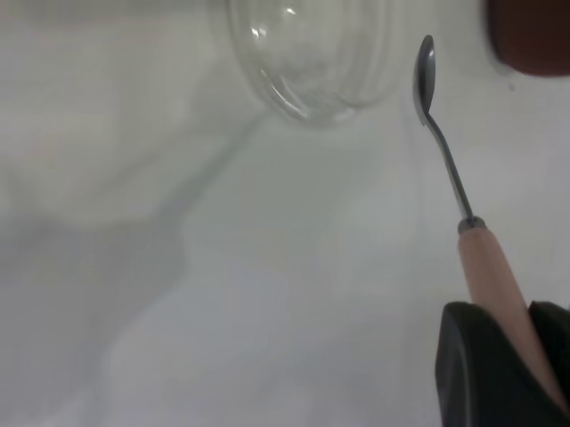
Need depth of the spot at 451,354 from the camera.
11.7 centimeters
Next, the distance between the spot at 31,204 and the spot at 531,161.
38.0 centimeters
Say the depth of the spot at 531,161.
42.9 centimeters
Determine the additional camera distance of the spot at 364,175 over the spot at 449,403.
15.6 centimeters
